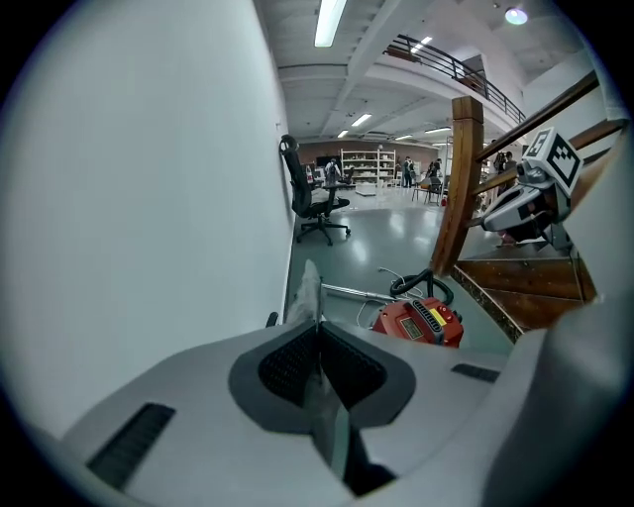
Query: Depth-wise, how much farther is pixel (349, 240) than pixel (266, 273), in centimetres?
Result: ~106.6 centimeters
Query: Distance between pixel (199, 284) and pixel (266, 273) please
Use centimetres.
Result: ~40.9 centimeters
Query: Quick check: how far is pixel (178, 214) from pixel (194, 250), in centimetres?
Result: ~7.1 centimeters
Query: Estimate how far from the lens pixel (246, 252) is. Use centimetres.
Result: ~45.8 centimeters
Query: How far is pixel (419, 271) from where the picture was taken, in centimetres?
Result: ~110.5 centimeters
